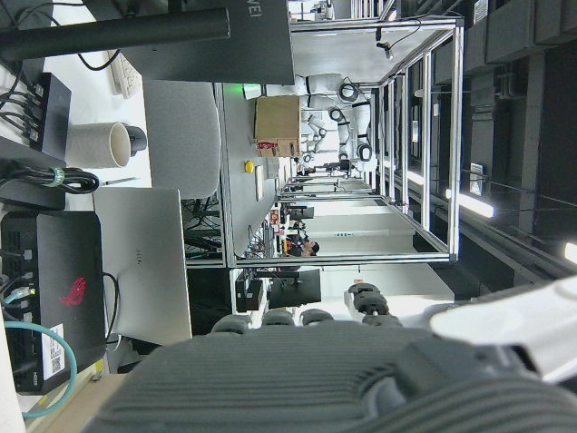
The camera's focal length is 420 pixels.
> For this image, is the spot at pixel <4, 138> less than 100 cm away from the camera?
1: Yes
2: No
1
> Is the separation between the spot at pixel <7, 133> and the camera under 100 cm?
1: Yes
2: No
1
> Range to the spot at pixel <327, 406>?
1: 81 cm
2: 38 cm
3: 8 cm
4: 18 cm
3
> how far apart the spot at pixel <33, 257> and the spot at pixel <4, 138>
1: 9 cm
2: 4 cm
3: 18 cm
3
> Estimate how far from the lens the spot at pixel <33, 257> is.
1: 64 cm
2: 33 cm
1
